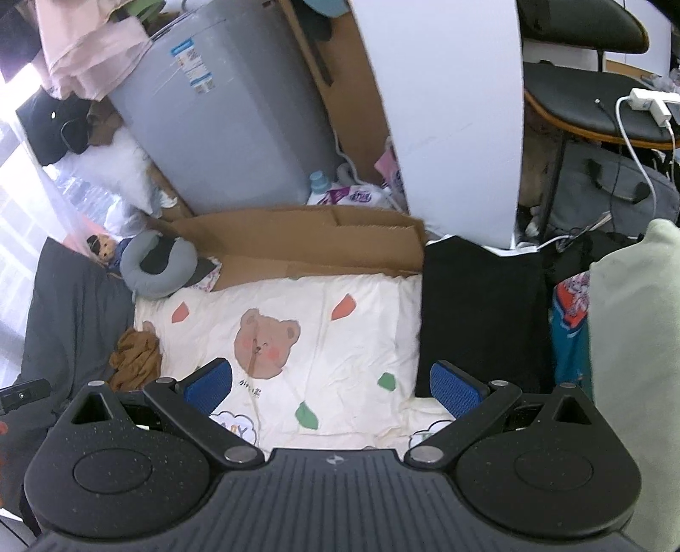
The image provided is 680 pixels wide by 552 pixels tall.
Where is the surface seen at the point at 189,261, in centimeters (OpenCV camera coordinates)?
(-51.6, -9.8, 100.4)

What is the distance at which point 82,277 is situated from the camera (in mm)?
819

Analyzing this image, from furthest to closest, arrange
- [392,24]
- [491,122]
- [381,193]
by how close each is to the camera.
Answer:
[381,193], [491,122], [392,24]

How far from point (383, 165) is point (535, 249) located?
16.45 inches

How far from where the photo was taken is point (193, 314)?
0.957 meters

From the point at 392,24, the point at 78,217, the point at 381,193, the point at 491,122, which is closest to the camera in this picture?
the point at 392,24

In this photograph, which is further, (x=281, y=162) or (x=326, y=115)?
(x=326, y=115)

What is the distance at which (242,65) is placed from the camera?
55.6cm

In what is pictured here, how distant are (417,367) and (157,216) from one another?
3.005 feet

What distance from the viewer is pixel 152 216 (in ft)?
2.979

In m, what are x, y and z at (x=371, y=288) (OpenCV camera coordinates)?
(0.083, -0.004, 0.830)

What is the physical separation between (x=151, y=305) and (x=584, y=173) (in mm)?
1369

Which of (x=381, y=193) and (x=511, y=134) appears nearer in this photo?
(x=511, y=134)

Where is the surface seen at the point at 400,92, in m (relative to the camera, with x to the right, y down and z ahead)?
(0.098, -0.315, 0.429)

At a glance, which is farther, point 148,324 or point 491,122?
point 148,324

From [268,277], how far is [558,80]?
3.277ft

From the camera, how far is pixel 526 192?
780 millimetres

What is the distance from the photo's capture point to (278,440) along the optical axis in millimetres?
684

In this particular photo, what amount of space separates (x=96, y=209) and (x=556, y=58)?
5.491ft

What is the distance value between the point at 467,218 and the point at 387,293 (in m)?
0.281

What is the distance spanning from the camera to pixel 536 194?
0.754m

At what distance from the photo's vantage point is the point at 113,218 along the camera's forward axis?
2.989 feet

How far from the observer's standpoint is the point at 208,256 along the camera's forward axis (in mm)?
1122
